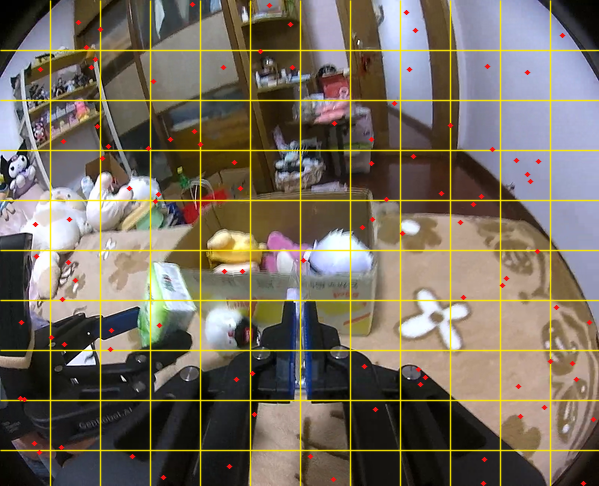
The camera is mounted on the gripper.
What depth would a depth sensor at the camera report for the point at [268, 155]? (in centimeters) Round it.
129
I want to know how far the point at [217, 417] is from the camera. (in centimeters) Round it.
5
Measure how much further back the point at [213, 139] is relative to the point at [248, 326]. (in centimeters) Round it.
106
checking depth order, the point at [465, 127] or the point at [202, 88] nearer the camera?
point at [202, 88]
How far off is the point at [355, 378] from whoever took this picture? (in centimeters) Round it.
6
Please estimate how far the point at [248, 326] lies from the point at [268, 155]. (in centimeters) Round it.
122
